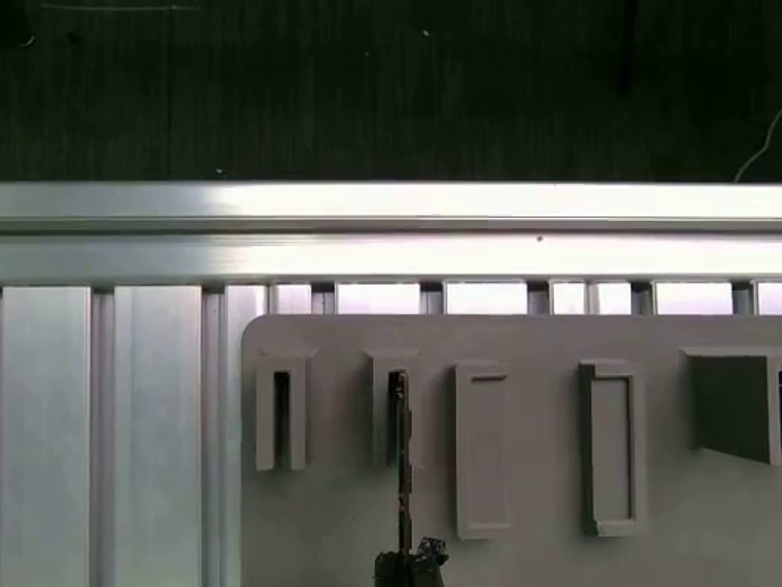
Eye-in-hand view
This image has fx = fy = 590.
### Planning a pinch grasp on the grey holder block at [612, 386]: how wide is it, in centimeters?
2.1 centimeters.

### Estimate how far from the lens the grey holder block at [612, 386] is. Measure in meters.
0.201 meters.

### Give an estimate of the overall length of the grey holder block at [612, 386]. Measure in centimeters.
5.9 centimeters.

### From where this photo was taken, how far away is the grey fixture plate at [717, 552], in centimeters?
21.0 centimeters.

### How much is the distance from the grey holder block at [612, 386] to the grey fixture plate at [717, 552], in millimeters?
75 millimeters.

